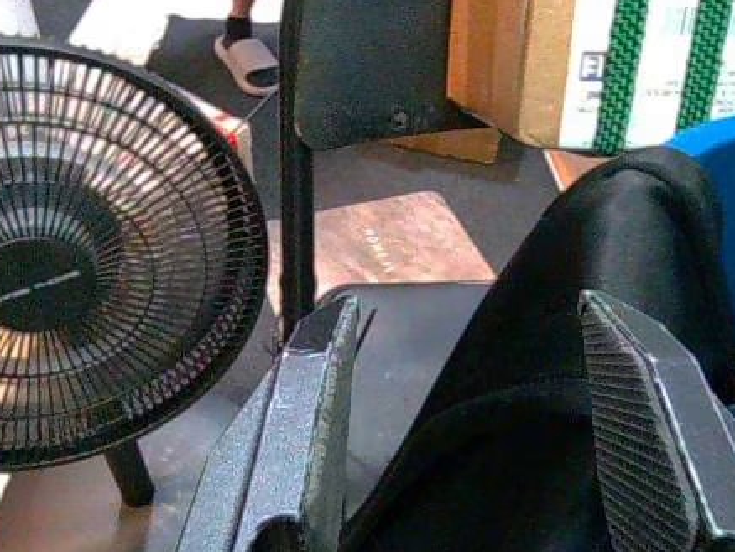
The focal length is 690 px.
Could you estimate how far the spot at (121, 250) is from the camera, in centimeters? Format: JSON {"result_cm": 49.5}
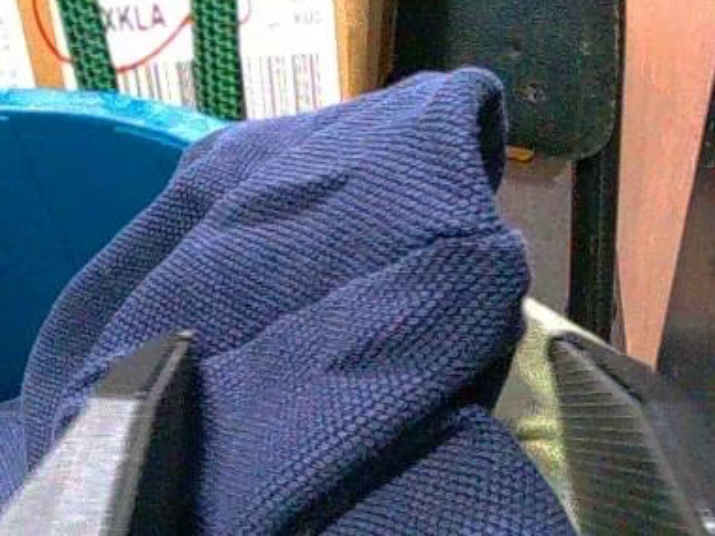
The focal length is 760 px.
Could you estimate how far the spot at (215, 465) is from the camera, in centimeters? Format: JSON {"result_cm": 10.0}
